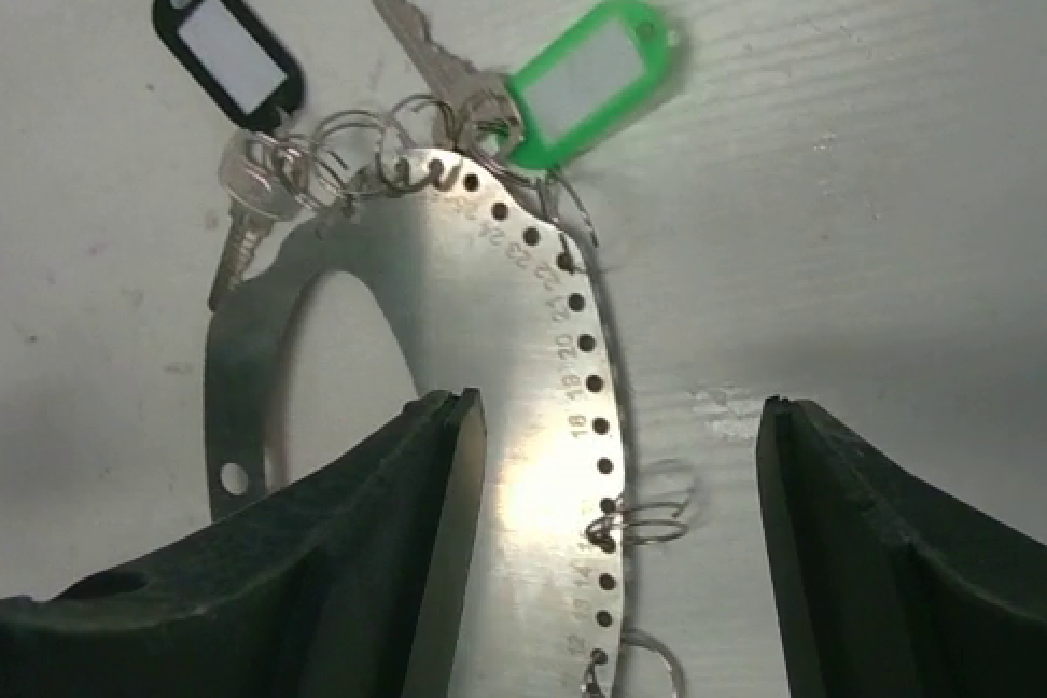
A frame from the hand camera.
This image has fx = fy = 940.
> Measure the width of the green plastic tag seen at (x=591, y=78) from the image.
2.3 cm
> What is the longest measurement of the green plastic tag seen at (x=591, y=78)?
4.5 cm
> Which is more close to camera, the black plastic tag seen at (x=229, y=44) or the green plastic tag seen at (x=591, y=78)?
the green plastic tag
